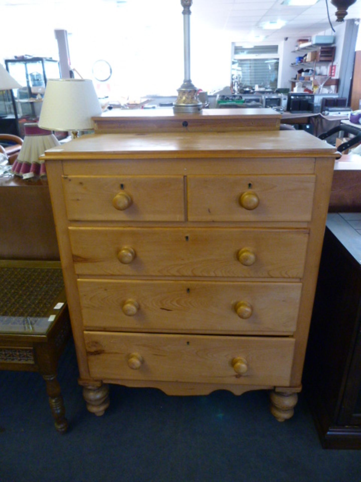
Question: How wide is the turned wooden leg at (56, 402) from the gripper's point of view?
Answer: Approx. 0.05 meters

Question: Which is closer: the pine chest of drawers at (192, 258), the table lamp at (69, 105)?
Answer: The pine chest of drawers

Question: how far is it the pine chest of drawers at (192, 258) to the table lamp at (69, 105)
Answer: Approx. 1.00 meters

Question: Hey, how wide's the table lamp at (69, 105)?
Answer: Approx. 0.28 meters

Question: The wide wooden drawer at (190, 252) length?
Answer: Approx. 0.81 meters

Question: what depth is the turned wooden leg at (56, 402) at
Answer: Approx. 2.02 meters

